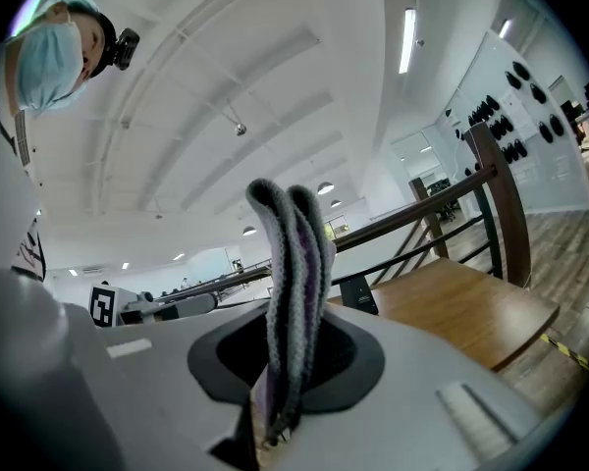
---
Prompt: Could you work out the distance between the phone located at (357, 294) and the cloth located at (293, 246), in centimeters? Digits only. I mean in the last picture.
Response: 69

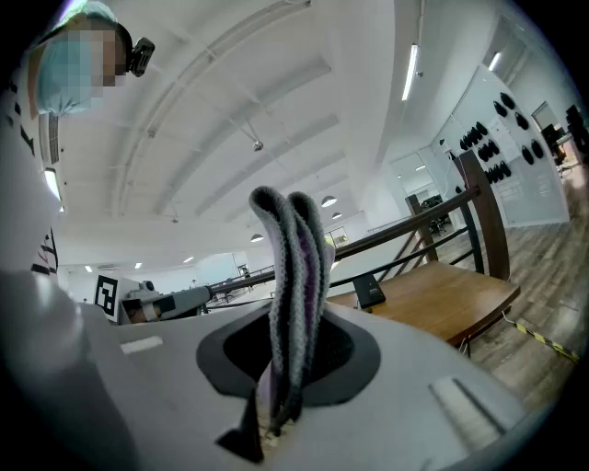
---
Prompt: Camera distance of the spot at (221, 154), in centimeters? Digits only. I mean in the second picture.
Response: 312

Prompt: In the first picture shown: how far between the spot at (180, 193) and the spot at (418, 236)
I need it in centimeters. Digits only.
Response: 626

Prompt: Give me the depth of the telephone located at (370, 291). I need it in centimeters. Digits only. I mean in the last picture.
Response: 71

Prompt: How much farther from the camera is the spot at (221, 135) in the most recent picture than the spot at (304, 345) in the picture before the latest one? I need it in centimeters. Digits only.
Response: 249

